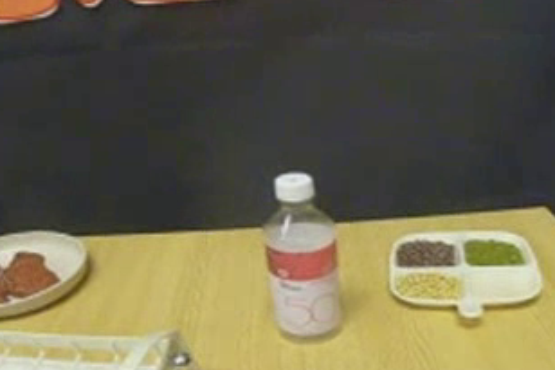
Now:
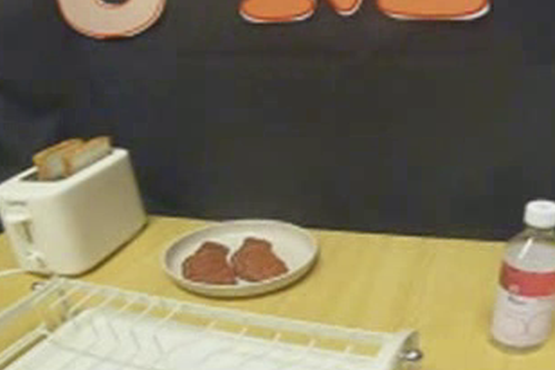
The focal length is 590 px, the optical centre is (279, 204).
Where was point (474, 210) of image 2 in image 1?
[245, 196]
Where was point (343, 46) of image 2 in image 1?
[92, 40]
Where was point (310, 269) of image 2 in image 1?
[83, 278]
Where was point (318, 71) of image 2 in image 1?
[70, 69]
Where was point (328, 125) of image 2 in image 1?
[83, 125]
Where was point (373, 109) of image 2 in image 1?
[127, 103]
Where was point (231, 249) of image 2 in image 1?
[2, 267]
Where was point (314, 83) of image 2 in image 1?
[64, 82]
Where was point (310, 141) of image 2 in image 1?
[68, 144]
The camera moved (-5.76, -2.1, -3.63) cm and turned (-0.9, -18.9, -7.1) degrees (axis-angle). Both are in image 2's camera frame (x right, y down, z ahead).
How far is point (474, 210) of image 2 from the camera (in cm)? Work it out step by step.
Match in image 1: (245, 196)
Lens distortion: too large to triangulate
Depth ≈ 80.5 cm
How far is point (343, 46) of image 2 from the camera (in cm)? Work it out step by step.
Match in image 1: (92, 40)
Lens distortion: too large to triangulate
Depth ≈ 78.4 cm
